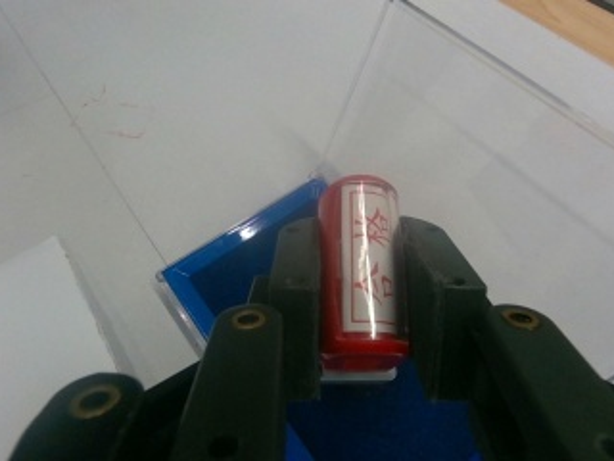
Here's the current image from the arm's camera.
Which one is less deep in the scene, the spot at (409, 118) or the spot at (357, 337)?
The spot at (357, 337).
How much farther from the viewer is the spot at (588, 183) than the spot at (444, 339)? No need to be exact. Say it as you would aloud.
Fourteen centimetres.
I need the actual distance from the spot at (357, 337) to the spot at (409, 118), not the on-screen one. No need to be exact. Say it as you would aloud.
Eighteen centimetres.
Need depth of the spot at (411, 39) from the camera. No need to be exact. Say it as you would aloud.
Fifteen centimetres.
